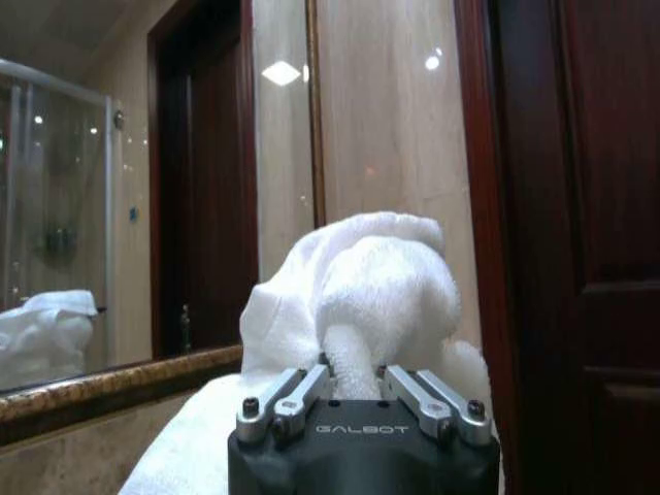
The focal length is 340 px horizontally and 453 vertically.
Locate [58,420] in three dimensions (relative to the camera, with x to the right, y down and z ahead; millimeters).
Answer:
(-364, 168, 444)

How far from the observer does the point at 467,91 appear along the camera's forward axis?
0.783 m

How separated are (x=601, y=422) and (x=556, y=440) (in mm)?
93

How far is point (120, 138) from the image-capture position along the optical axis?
1833 millimetres

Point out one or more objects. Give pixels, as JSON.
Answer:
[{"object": "towel", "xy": [371, 278]}]

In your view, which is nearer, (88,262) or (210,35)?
(210,35)

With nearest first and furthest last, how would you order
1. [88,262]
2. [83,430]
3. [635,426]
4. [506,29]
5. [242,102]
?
[83,430], [635,426], [506,29], [242,102], [88,262]

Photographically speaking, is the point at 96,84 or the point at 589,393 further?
the point at 96,84

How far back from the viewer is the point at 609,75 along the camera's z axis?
72.4 cm

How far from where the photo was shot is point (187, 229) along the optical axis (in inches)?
63.12

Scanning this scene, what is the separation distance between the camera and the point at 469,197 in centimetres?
76.9

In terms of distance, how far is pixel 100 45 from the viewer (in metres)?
2.052

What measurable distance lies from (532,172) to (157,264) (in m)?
1.531

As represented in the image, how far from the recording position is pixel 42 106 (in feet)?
6.076

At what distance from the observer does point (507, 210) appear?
2.617 ft

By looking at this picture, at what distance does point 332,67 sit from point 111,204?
4.764 ft

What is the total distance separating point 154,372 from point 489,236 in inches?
26.98

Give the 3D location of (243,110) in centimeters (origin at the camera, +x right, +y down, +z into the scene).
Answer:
(-33.6, -39.3, 126.1)
